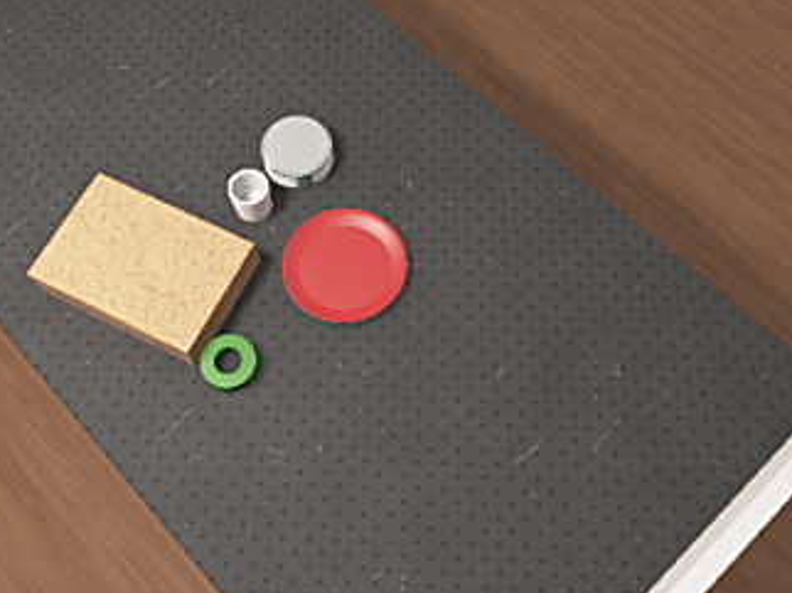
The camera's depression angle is 67°.
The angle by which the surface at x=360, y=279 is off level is 0°.
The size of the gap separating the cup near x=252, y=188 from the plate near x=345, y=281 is 2 inches.
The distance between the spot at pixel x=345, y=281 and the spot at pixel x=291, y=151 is 7 inches.
